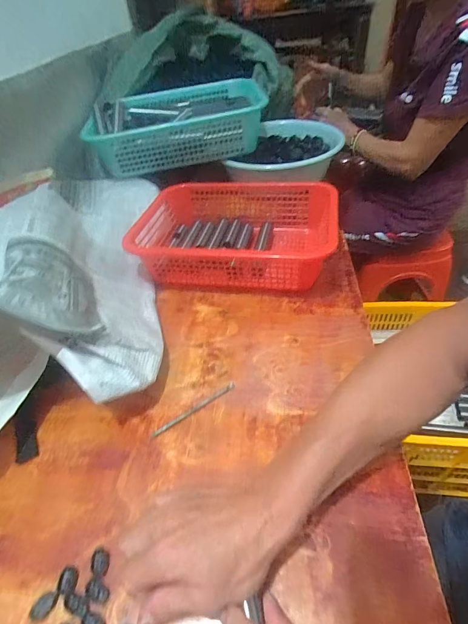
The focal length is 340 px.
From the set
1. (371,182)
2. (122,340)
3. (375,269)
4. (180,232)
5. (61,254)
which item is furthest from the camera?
(375,269)

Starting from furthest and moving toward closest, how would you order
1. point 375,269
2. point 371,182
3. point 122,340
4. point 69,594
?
point 375,269 → point 371,182 → point 122,340 → point 69,594

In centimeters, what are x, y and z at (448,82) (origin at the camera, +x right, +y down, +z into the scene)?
(39.4, -42.2, 62.5)

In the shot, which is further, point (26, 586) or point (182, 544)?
point (26, 586)

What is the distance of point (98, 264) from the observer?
1.772ft

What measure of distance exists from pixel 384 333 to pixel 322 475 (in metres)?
0.803

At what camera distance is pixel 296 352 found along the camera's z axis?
1.536 ft

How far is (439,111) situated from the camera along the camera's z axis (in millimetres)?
654

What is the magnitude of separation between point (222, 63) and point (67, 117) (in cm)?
44.7

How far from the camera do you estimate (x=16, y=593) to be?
294mm

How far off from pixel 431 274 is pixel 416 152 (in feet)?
1.323

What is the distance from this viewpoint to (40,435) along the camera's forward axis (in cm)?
40.4

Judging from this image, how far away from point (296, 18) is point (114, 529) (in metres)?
1.536

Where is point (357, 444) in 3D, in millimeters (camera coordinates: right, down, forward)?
(106, 114, 293)

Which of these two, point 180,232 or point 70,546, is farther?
point 180,232

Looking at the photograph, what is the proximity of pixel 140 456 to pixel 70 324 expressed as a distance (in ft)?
0.538

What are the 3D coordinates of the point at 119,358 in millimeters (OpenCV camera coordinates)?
(-131, 54, 389)

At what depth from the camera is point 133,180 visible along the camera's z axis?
710mm

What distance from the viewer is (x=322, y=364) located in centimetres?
44.9

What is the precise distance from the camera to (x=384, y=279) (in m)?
1.016

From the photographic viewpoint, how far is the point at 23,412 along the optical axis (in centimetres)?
42.7

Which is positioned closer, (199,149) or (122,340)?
(122,340)

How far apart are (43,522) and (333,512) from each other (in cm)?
28.1
